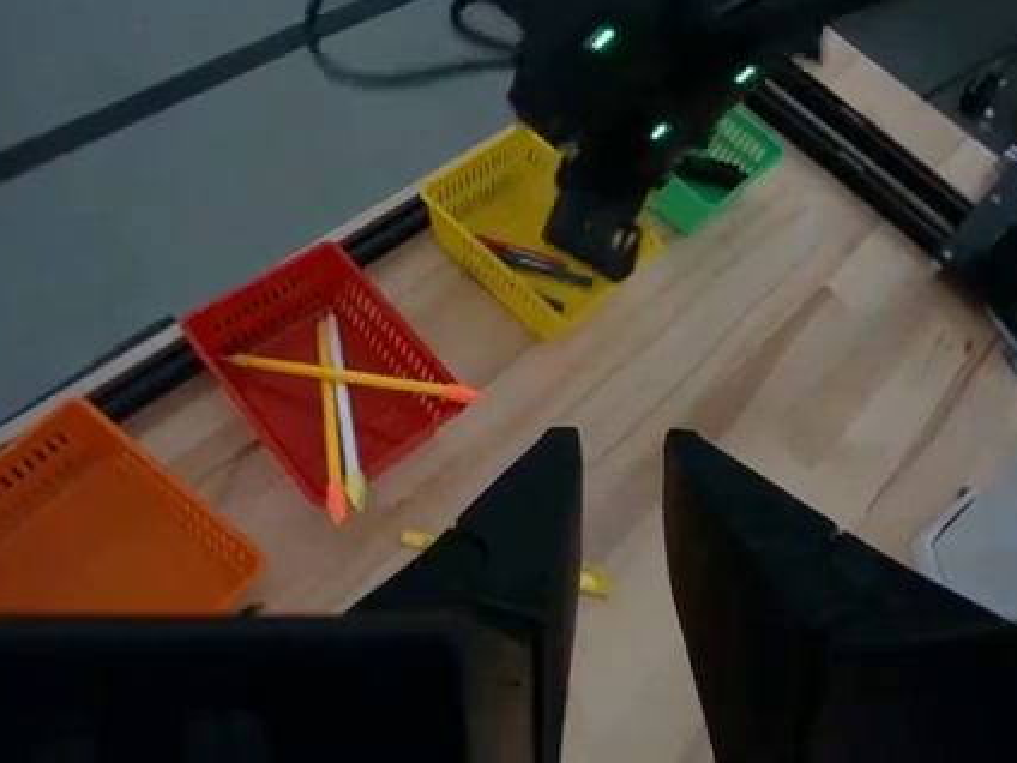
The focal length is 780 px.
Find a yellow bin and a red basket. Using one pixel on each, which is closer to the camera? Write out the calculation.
Yellow bin: pixel (488, 195), depth ~ 62.7 cm
Red basket: pixel (257, 320), depth ~ 51.4 cm
Compare the depths: 51.4 < 62.7
Closer: red basket
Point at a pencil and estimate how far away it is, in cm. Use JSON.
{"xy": [332, 320], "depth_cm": 54.1}
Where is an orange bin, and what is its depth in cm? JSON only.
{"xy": [65, 531], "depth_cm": 44.9}
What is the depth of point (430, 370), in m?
0.497
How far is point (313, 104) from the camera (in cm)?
173.6
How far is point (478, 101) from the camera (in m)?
1.856
